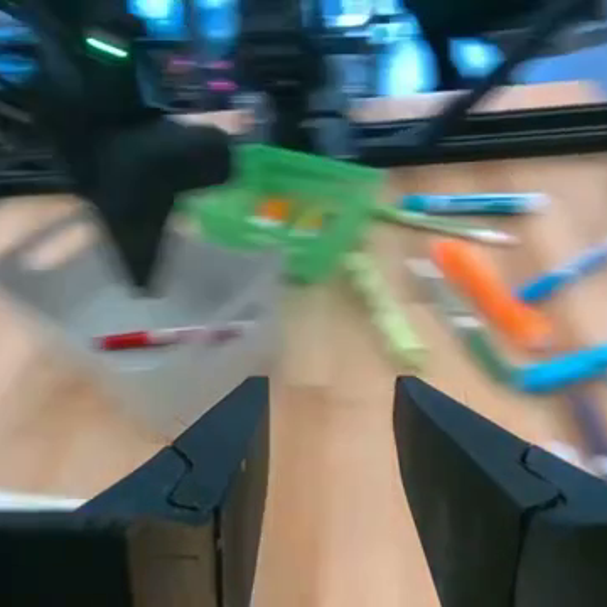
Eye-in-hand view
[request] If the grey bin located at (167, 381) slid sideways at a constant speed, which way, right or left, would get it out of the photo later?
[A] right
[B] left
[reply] A
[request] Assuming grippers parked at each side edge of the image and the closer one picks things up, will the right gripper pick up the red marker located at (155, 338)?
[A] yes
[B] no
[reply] B
